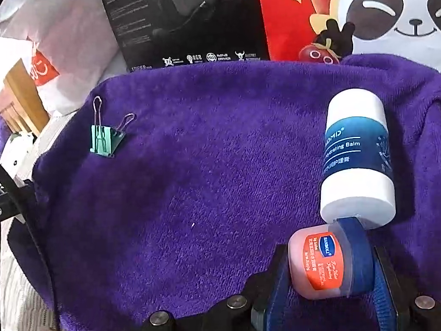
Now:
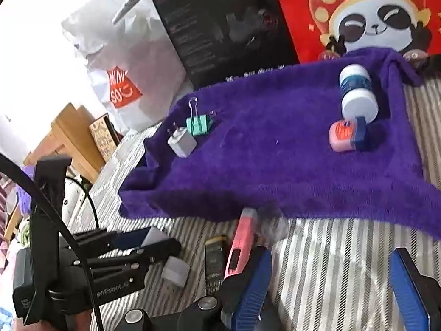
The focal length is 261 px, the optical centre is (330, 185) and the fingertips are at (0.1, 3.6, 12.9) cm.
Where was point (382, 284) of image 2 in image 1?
out of view
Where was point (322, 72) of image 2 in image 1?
[301, 82]
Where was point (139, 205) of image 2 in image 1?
[30, 263]
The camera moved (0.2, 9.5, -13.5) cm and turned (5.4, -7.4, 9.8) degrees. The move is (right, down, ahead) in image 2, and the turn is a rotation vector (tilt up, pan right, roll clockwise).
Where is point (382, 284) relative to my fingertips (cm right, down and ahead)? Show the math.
In image 1: out of view, so can't triangulate
Depth by eye ≈ 16.6 cm
Right of the camera ≈ 3.5 cm
Down from the camera ≈ 6.7 cm
Offset = (right, down, depth) − fingertips = (3.5, 6.7, 16.6) − (0.1, 3.6, 12.9) = (3.4, 3.1, 3.7) cm
Between the fingers? no
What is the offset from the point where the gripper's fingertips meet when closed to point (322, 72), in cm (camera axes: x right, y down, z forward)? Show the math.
In image 1: (301, 82)
Lens distortion: too large to triangulate
Depth by eye ≈ 31.4 cm
Right of the camera ≈ -1.1 cm
Down from the camera ≈ -14.7 cm
Offset = (right, down, depth) − fingertips = (-1.1, -14.7, 31.4) − (0.1, 3.6, 12.9) = (-1.2, -18.3, 18.5) cm
Between the fingers? no
